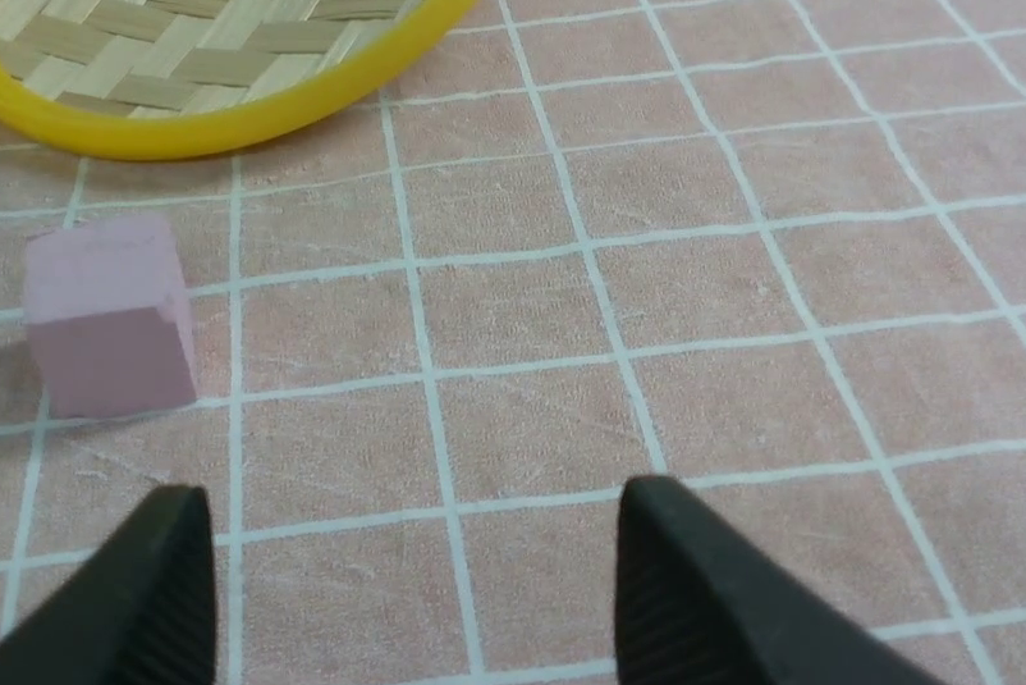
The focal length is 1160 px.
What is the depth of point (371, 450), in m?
0.274
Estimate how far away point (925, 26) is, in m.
0.389
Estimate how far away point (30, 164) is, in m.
0.369
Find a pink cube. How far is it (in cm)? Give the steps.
Position in the image: (108, 318)
Edge pixels: (91, 221), (125, 416)
Size in the image = √((125 − 91)² + (416 − 221)²) = 198 px
Actual size ≈ 4.9 cm
Distance from the camera = focal length × actual size ÷ size in the image = 1160 × 4.9 ÷ 198 = 28.7 cm
